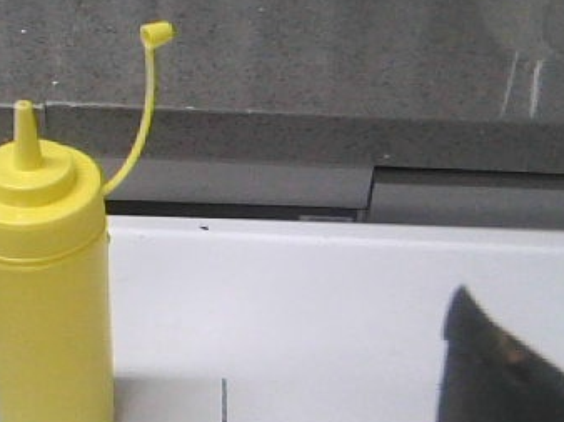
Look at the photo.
Work out how far the gripper fingertips are from the seasoning bottle. (in cm) About 22.5 cm straight-line.
